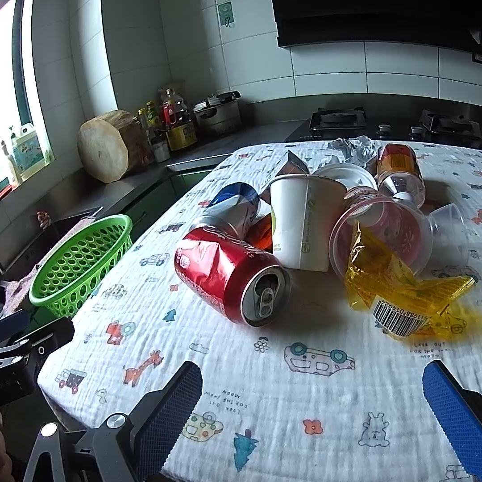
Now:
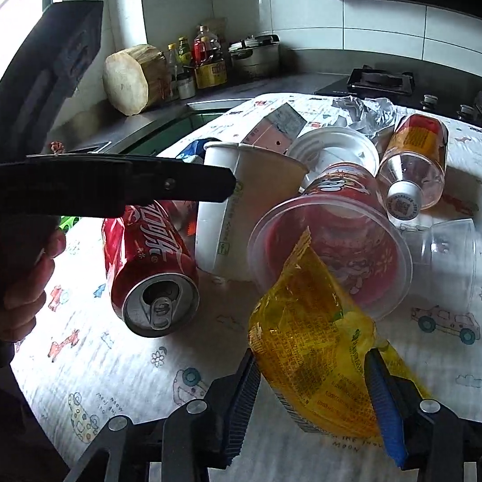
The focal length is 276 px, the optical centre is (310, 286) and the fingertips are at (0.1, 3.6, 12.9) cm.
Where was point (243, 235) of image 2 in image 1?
[318, 237]
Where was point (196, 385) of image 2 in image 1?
[305, 353]
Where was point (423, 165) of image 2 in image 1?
[410, 179]
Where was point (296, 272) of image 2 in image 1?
[363, 251]
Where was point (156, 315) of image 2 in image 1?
[263, 305]
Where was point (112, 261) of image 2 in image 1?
[207, 274]
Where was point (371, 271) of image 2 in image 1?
[399, 251]
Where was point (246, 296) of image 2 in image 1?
[321, 284]
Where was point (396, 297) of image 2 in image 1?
[424, 259]
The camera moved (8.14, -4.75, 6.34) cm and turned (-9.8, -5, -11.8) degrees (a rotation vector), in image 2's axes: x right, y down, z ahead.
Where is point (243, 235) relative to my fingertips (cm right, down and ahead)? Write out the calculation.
In image 1: (318, 237)
Lens distortion: small
With the camera's turn undone = (318, 237) rotated by (9.8, 5, 11.8) degrees = (359, 191)
Shift in x = 359 − 243 = 116 px
Pixels from centre = 359 − 310 = 49 px
Depth = (focal length × move right − pixels from centre × move ahead) / shift = (276 × 8.14 − 49 × 6.34) / 116 = (2246.64 − 310.66) / 116 = 1935.98 / 116 = 16.7 cm
Right of the camera ≈ -4.2 cm
Down from the camera ≈ -3.2 cm
Offset = (right, down, depth) − fingertips = (-4.2, -3.2, 16.7) − (0.1, 3.6, 12.9) = (-4.3, -6.8, 3.8) cm
Between the fingers? no
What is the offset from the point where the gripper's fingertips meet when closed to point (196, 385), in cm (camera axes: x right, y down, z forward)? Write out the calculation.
In image 1: (305, 353)
Lens distortion: too large to triangulate
Estimated depth ≈ 15.7 cm
Right of the camera ≈ -7.3 cm
Down from the camera ≈ 6.3 cm
Offset = (right, down, depth) − fingertips = (-7.3, 6.3, 15.7) − (0.1, 3.6, 12.9) = (-7.4, 2.7, 2.8) cm
Between the fingers? no
